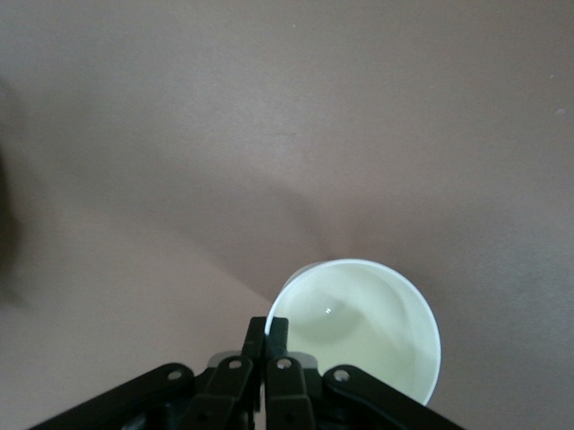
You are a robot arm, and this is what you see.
The depth at the spot at pixel (15,227) is 29 cm.
From where the picture was taken, the spot at pixel (355,292) is about 22 cm away.
Seen from the camera, the spot at pixel (168,410) lies at a depth of 11 cm.
The depth at the spot at pixel (188,183) is 26 cm.
The real-world distance between the spot at pixel (335,70) and the spot at pixel (500,118) is approximately 11 cm.
Measured from the camera, the spot at pixel (500,118) is 22 cm away.
